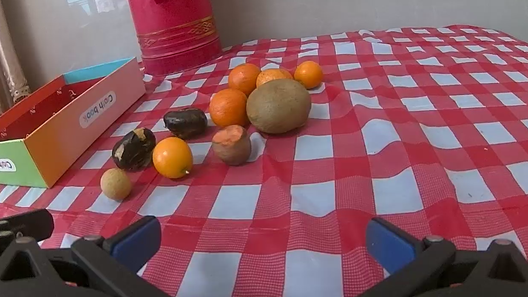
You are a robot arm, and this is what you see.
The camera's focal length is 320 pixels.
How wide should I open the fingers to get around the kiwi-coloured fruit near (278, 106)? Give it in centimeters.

5.6 cm

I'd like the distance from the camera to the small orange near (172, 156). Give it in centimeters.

23.3 cm

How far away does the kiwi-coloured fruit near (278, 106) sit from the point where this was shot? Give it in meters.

0.260 m

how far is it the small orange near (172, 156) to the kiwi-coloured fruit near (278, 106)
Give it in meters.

0.095 m

